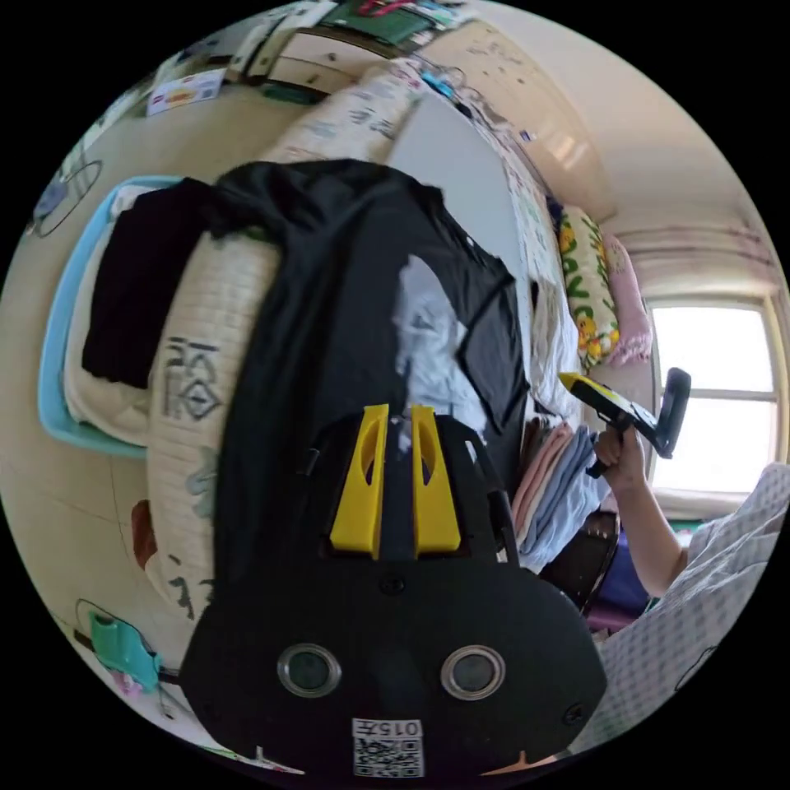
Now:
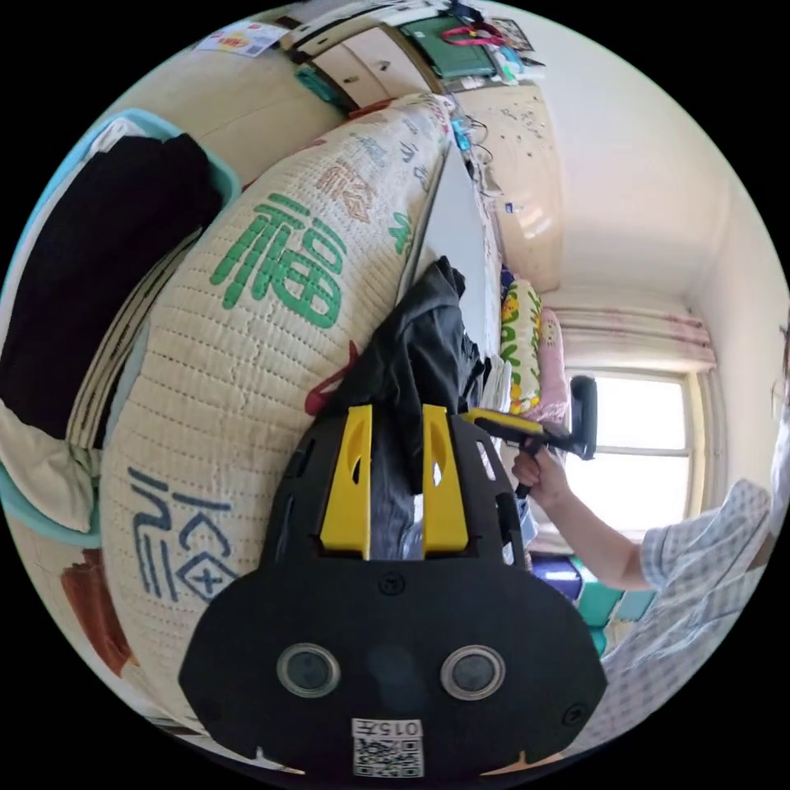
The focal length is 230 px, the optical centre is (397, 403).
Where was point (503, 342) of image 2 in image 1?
[566, 275]
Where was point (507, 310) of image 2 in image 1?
[564, 241]
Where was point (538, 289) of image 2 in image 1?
[595, 215]
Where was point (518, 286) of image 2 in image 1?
[568, 214]
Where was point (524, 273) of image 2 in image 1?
[573, 201]
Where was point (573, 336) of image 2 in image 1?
[643, 262]
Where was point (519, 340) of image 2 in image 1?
[583, 270]
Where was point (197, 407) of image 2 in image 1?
[207, 298]
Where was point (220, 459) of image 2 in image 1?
[217, 321]
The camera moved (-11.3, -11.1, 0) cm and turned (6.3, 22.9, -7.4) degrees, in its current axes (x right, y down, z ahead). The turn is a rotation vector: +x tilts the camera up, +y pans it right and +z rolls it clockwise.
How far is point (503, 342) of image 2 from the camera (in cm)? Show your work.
In image 1: (566, 275)
Lens distortion: too large to triangulate
Depth ≈ 138.4 cm
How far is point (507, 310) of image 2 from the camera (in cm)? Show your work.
In image 1: (564, 241)
Lens distortion: too large to triangulate
Depth ≈ 144.3 cm
